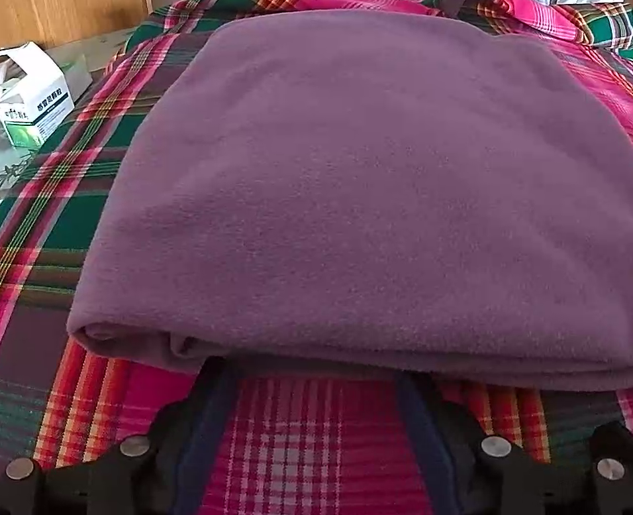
Straight-line distance, the folded purple fleece at (388, 207) to the point at (608, 430): 0.095 m.
Straight-line distance, the point at (364, 347) to the point at (230, 172): 0.058 m.
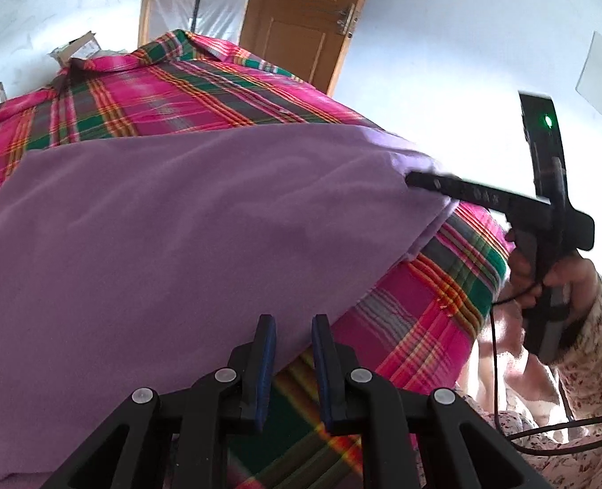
Straight-line distance, the purple cloth at (165, 241) to the plaid cover at (218, 94): 0.308 m.
Straight-line distance, the point at (282, 78) to the point at (442, 206): 0.438 m.
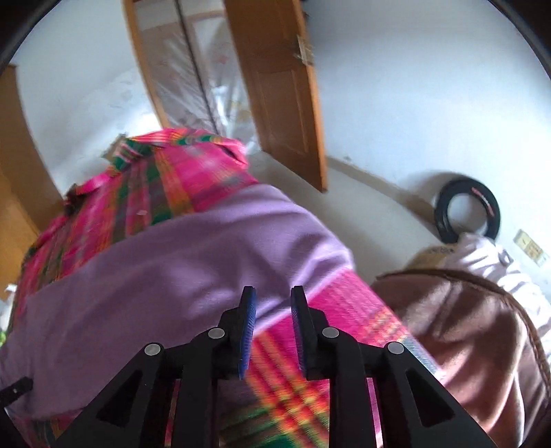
Straight-line distance, the point at (167, 209) to the point at (128, 186): 0.235 m.
Straight-line distance, the point at (387, 331) to the point at (376, 270): 0.888 m.
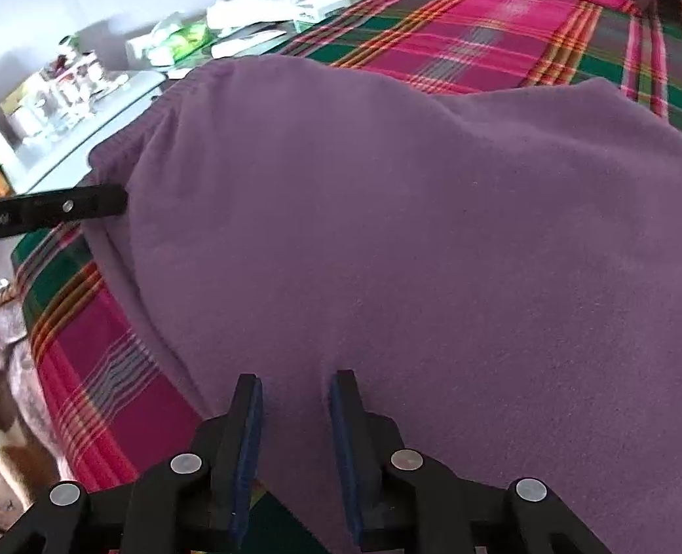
Straight-line distance, the point at (47, 197) to the point at (82, 40): 1.192 m.
Straight-line distance, the point at (562, 489) to the point at (275, 543): 0.087 m.
